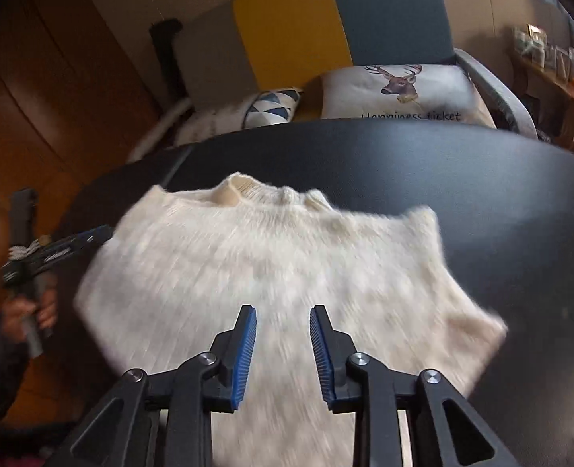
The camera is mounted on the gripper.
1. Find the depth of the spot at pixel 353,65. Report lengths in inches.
27.0in
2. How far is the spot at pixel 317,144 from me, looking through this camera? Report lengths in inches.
14.9in
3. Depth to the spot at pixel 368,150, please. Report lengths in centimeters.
33.6cm
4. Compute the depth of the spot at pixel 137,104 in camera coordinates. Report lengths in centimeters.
116.8cm
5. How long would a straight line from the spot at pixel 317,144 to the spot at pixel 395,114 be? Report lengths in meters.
0.341m
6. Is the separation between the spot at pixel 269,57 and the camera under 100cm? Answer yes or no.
Yes
